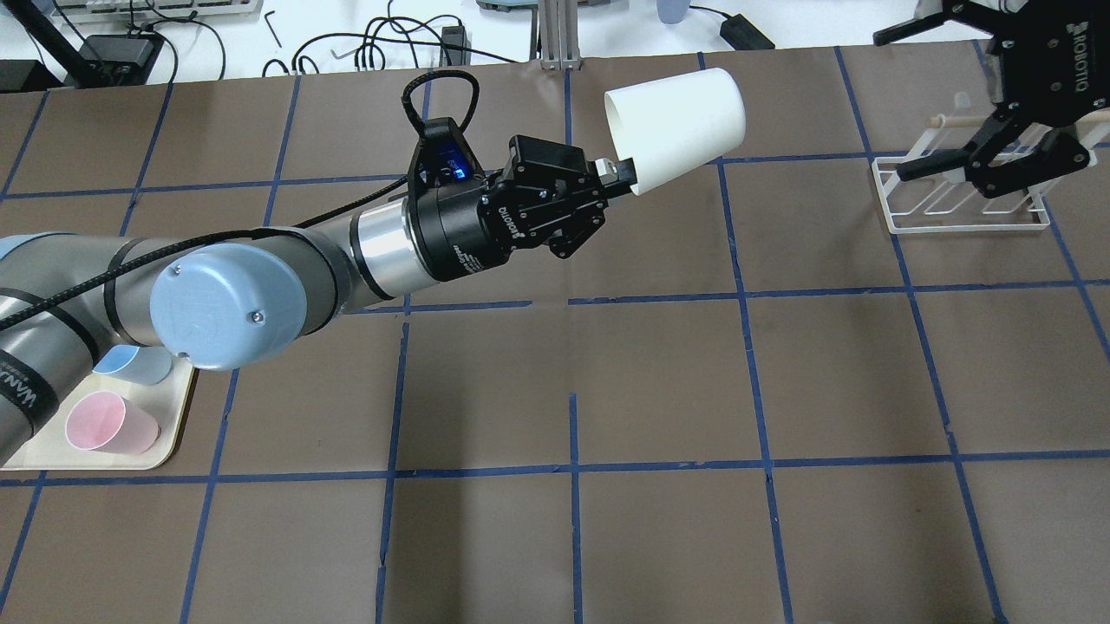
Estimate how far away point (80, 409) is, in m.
0.781
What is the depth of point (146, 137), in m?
1.061
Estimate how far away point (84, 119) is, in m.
1.093
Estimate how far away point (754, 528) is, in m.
0.745
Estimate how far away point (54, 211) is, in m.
1.002
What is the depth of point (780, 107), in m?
1.006
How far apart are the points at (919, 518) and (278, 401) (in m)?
0.847
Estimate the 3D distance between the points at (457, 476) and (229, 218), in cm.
57.6
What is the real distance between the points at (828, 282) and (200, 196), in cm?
99.8
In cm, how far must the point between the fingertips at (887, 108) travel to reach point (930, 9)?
6.1
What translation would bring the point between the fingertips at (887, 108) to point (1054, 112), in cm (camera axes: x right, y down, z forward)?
8.5, 1.4, -3.5
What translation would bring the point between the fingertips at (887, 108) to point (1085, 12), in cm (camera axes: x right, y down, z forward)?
8.1, -3.5, -6.1
